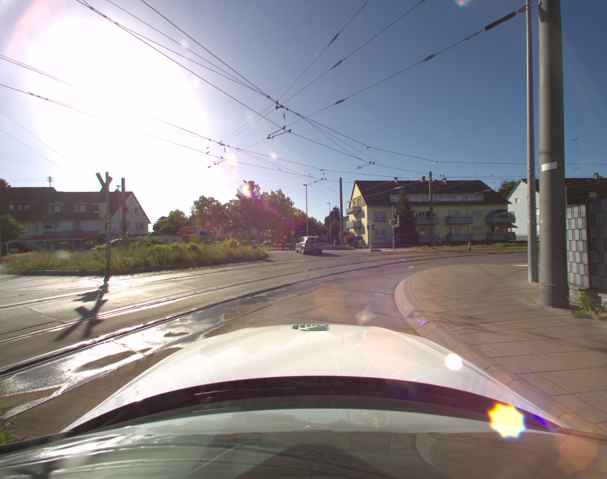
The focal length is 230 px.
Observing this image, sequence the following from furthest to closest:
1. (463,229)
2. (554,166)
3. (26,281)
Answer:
(463,229), (26,281), (554,166)

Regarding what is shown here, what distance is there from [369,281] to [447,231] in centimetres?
3632

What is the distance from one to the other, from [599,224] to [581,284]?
1093 mm

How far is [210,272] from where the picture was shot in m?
10.4

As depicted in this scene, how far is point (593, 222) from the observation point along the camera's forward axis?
12.2 feet

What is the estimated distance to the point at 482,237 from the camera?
124 ft

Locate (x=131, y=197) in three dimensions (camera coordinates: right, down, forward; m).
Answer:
(-32.02, -7.32, 41.15)

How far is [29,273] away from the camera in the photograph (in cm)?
971

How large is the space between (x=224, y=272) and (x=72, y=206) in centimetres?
4500

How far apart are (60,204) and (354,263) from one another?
160 ft

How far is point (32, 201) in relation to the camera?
1493 inches

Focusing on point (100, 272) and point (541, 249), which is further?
point (100, 272)

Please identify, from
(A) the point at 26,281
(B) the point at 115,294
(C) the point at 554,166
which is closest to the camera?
(C) the point at 554,166

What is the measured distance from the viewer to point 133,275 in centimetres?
963

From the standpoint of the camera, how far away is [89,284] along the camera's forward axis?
26.0 feet

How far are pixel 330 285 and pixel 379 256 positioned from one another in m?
10.5

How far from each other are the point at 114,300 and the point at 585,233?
32.6 ft

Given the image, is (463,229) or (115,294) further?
(463,229)

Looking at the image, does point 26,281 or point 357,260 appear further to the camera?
point 357,260

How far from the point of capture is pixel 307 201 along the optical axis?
30869 mm

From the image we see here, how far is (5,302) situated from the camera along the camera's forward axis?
18.9 feet

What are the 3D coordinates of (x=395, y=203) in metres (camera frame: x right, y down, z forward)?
(14.10, -5.49, 36.39)

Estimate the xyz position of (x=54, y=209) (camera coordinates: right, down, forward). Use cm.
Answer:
(-4126, -460, 3701)
